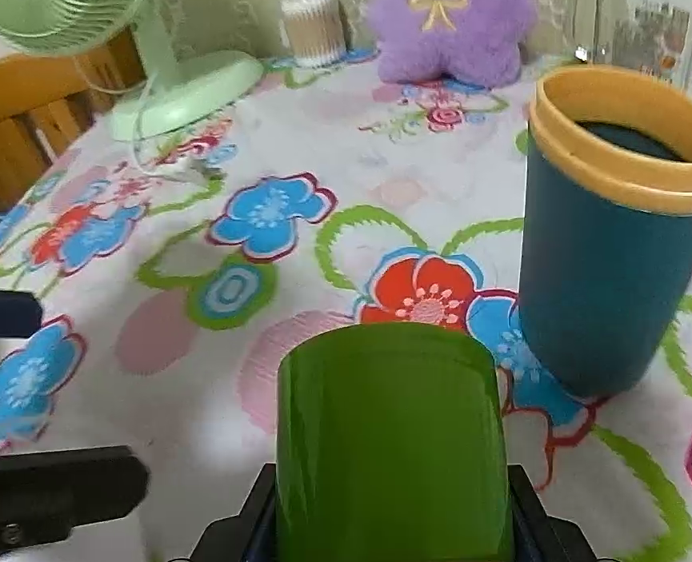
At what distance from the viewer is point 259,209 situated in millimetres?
299

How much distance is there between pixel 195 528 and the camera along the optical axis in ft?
0.540

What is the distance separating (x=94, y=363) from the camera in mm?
238

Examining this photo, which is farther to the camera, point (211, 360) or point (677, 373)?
point (211, 360)

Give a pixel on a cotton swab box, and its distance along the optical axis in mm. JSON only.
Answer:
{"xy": [312, 28], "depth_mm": 444}

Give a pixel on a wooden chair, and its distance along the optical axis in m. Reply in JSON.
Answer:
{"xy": [12, 120], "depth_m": 0.670}

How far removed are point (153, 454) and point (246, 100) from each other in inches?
13.84

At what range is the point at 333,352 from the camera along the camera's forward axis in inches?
3.63

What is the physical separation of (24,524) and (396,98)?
1.241ft

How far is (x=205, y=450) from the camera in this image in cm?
18.8

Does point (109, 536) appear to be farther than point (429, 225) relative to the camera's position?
No

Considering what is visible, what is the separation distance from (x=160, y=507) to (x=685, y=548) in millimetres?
200

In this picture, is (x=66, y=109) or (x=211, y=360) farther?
(x=66, y=109)

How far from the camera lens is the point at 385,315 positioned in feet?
0.721

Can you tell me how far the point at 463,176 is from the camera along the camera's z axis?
28.8 centimetres

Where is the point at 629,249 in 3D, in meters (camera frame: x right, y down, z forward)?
(0.075, -0.011, 0.117)

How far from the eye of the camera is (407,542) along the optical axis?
0.072 meters

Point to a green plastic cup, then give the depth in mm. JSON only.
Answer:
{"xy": [392, 456], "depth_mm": 80}

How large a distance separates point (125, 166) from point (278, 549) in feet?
1.296

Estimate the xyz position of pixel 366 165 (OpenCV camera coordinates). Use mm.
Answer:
(12, -75, 313)
